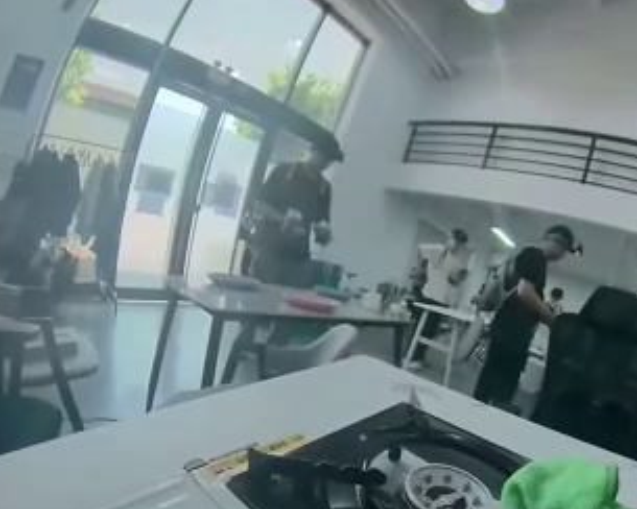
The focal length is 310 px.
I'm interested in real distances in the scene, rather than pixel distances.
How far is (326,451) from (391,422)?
8.6cm

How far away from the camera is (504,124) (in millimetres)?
4049

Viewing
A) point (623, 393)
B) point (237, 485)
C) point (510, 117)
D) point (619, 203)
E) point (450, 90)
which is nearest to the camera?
point (237, 485)

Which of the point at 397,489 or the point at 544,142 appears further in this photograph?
the point at 544,142

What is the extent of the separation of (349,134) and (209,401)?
4.693 meters

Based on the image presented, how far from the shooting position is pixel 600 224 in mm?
2840

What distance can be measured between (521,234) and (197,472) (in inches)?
226.94

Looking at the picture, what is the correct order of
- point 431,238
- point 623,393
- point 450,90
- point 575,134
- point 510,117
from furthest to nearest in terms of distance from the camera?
point 431,238 > point 450,90 > point 510,117 > point 575,134 > point 623,393

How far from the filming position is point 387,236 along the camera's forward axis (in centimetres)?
542.7

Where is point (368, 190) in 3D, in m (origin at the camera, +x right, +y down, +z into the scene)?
(0.727, -0.990, 5.027)

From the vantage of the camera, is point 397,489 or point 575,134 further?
point 575,134

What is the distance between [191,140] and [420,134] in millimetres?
3357

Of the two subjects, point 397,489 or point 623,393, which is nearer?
point 397,489

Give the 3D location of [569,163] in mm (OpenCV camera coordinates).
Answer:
(3008, -1411, 3302)

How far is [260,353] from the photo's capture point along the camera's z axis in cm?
104.0

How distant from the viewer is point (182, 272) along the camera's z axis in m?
3.846

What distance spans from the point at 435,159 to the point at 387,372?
4.837 m

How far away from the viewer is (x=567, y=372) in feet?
2.521

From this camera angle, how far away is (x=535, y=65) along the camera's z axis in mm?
3913

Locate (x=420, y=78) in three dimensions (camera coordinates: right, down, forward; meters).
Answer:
(1.490, -3.093, 5.231)

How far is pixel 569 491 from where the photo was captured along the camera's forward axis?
3.12 inches

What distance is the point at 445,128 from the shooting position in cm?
482.1

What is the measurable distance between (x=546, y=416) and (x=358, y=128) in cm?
462.6
